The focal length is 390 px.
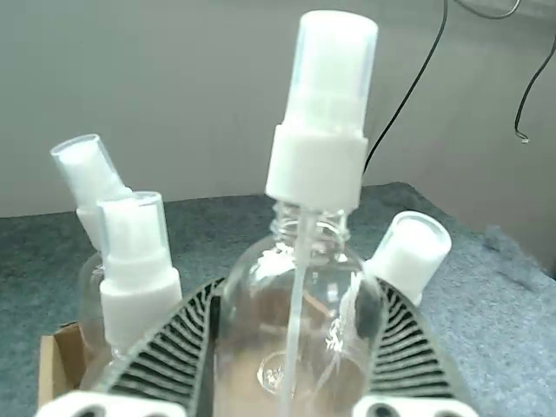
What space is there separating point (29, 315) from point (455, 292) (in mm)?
335

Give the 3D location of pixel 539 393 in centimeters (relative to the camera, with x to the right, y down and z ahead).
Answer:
(16.9, 12.3, 26.1)

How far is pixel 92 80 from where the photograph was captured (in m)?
0.346

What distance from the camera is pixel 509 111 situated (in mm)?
609

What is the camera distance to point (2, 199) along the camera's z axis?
13.95 inches

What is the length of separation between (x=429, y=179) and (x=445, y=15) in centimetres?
24.1

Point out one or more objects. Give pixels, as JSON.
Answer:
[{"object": "clear bottle", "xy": [295, 314]}]

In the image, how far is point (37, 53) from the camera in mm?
320

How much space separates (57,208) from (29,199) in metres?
0.024

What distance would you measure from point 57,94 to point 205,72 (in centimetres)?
13.1

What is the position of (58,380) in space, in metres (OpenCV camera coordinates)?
(-0.111, 0.083, 0.189)

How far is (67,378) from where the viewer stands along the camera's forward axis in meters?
0.208

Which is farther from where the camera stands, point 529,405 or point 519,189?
point 519,189

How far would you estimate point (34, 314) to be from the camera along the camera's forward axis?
0.870ft

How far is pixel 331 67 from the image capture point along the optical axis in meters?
0.088

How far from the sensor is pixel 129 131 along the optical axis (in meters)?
0.379

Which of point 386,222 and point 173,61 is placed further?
point 386,222

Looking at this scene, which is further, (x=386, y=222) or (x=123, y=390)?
(x=386, y=222)
